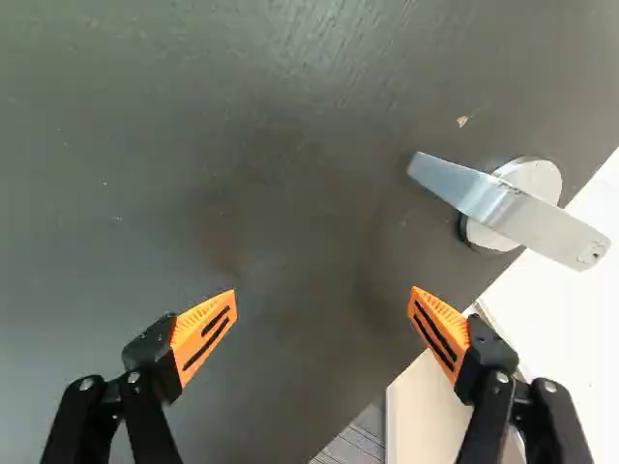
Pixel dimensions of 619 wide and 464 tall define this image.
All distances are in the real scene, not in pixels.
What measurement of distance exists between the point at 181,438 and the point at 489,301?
91.9 cm

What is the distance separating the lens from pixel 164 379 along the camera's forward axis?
0.108 meters

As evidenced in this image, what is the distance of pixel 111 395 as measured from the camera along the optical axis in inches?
3.91

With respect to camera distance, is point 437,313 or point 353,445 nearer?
point 437,313

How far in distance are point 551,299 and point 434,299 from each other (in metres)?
0.690

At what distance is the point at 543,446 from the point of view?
0.087 meters

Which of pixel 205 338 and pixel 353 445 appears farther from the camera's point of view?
pixel 353 445

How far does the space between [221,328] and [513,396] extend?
16.7 centimetres

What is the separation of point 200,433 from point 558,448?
14.85 inches

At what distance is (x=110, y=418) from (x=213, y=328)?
0.063 m

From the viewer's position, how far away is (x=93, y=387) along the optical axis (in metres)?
0.098

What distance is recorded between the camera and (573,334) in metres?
0.495

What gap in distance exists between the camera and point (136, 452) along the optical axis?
0.075 meters

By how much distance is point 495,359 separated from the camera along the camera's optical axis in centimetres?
11.3

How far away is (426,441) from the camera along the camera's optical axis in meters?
0.840

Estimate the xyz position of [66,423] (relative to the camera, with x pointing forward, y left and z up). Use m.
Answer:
(0.082, 0.096, -0.070)

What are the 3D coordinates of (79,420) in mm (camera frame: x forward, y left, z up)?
(82, 89, -67)

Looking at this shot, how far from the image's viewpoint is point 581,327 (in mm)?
486

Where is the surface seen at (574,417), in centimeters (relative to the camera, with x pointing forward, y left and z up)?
(8.4, -10.0, -6.8)

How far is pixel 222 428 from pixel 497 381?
0.346 metres
